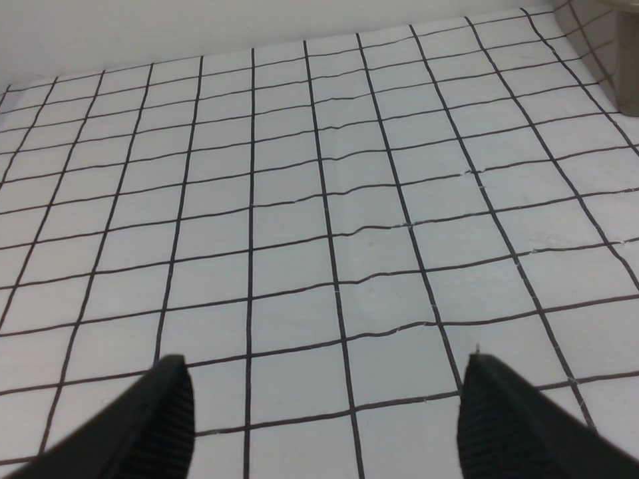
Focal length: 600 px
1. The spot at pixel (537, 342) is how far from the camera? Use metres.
0.281 m
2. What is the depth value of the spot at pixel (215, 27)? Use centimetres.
55.4 cm
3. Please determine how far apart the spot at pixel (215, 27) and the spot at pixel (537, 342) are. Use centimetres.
41.5 cm
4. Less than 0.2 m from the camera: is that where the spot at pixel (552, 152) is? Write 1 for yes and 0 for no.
0
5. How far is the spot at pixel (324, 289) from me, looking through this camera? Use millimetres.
326 mm
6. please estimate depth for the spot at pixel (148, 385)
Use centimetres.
9.9 cm
